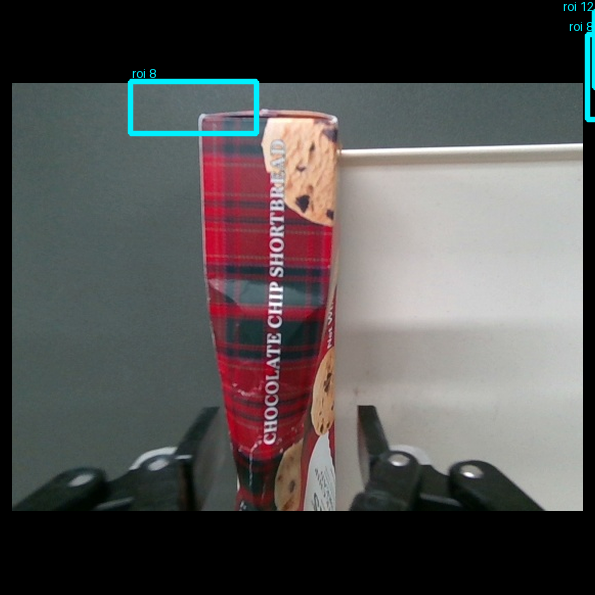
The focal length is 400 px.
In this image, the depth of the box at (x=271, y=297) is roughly 121 millimetres.
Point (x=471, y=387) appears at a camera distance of 209 millimetres.
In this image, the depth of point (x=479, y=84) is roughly 187 millimetres.
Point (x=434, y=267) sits 199 millimetres from the camera.
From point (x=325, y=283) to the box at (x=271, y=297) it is 17 millimetres.
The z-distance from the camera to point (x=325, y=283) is 122 millimetres.
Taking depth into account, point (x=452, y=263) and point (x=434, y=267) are 9 millimetres apart.
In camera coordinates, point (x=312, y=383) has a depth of 134 millimetres.
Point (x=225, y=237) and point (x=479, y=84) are 155 millimetres apart.
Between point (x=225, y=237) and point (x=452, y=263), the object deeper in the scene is point (x=452, y=263).
